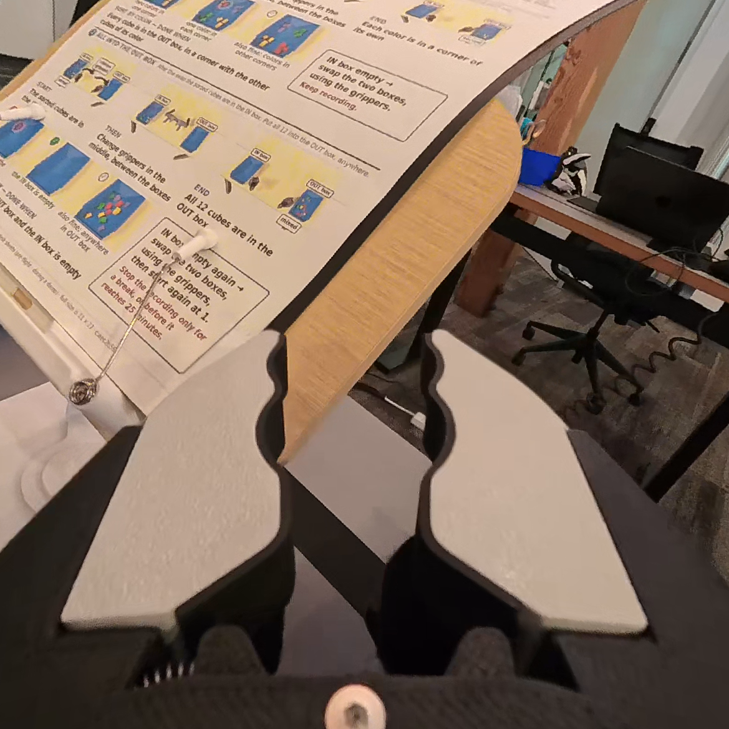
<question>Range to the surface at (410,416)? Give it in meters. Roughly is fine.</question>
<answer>About 1.83 meters</answer>
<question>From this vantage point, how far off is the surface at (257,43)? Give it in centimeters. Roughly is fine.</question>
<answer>About 29 centimeters</answer>
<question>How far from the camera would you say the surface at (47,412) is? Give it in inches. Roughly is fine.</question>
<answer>About 16 inches</answer>
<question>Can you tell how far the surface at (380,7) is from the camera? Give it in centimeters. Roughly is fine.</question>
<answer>About 29 centimeters</answer>
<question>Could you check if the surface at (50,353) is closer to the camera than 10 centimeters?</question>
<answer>No</answer>
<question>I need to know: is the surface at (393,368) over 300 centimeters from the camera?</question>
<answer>No</answer>
